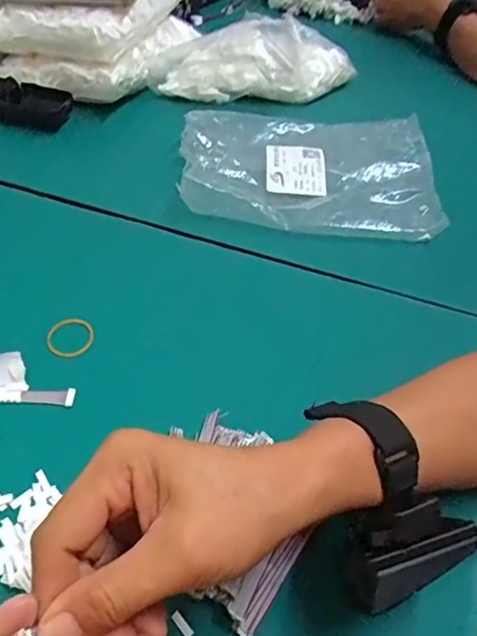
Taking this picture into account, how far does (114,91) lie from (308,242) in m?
0.291

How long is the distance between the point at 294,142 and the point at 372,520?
0.443m

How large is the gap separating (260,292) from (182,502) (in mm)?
318

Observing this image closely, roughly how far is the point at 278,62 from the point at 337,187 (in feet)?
0.553

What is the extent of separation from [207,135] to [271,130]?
0.290ft

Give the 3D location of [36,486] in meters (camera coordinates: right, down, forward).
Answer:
(-0.121, 0.101, 0.321)

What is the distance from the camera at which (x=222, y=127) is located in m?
0.581

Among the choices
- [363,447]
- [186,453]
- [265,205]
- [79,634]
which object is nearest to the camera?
[79,634]

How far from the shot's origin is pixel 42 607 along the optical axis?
0.191m

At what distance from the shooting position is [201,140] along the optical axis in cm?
54.2

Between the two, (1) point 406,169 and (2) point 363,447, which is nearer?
(2) point 363,447

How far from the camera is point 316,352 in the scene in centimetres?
52.6

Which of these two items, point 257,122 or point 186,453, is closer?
point 186,453

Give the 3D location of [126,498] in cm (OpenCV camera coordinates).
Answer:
(-4.3, 7.0, 20.8)

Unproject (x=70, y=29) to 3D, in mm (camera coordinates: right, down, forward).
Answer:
(-185, -316, 593)

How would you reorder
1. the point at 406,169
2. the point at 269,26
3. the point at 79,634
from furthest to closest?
the point at 269,26, the point at 406,169, the point at 79,634

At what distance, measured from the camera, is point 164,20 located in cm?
69.9

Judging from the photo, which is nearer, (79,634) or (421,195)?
(79,634)

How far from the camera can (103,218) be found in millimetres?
511

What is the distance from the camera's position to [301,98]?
2.259 feet

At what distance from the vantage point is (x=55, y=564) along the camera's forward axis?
19.5 cm

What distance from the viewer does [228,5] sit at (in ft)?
2.975

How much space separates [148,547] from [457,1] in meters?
0.919
